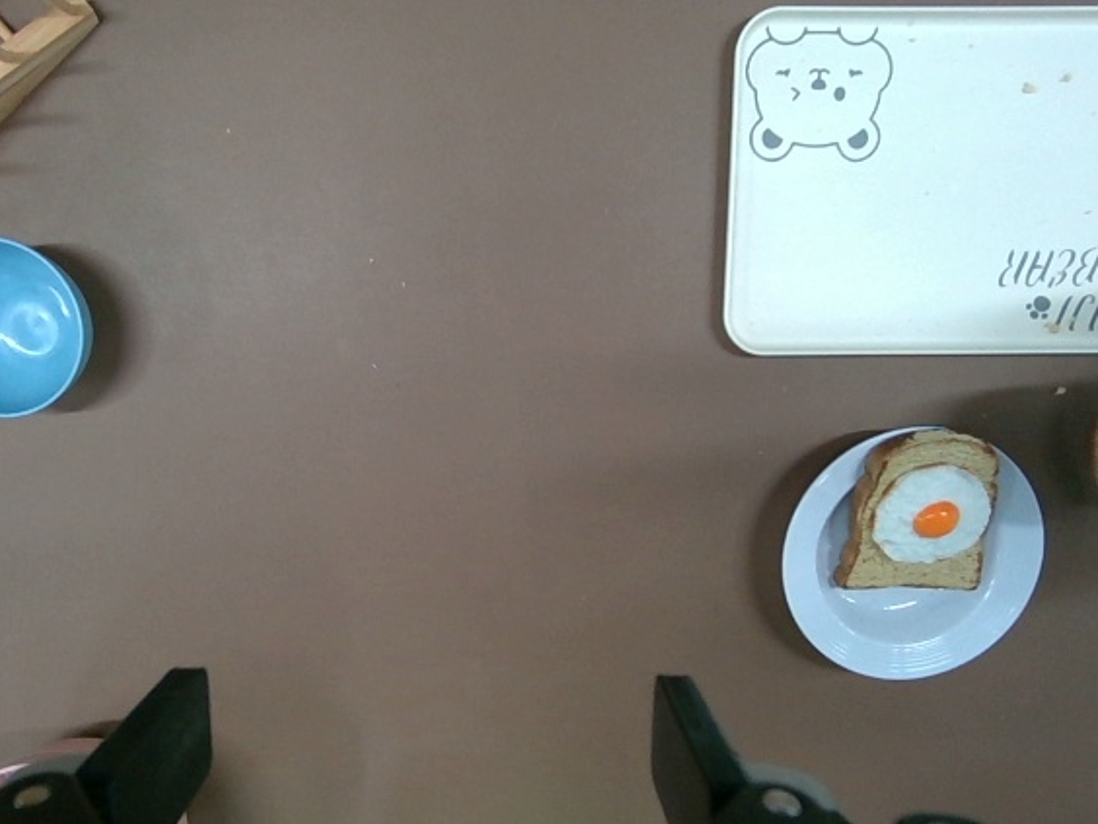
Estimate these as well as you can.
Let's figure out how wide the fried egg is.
9.3 centimeters
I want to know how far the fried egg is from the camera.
60.2 centimeters
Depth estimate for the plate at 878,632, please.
64.8 centimeters
